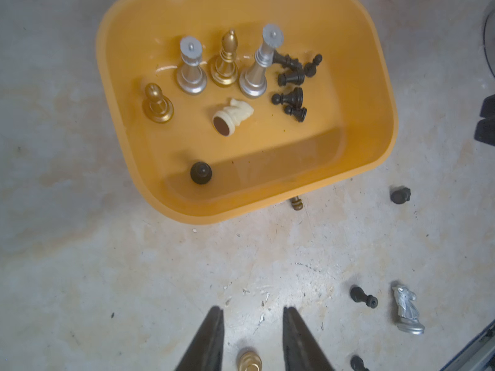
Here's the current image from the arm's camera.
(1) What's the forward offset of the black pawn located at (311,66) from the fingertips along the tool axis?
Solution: 21.7cm
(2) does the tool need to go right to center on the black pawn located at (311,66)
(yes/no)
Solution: yes
